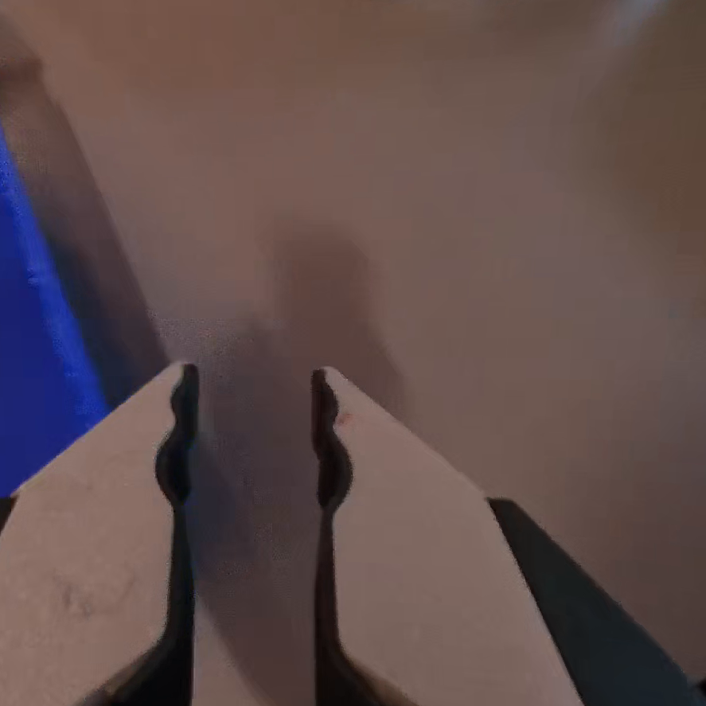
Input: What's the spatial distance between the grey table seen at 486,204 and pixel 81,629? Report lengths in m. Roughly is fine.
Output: about 0.38 m
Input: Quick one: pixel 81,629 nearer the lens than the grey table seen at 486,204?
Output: yes
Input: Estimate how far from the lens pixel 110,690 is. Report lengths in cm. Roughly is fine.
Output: about 6 cm
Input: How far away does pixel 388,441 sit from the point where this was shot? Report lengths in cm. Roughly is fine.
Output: about 11 cm
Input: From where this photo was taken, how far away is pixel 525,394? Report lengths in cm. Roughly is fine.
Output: about 36 cm
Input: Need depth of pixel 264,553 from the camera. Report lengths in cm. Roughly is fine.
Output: about 30 cm
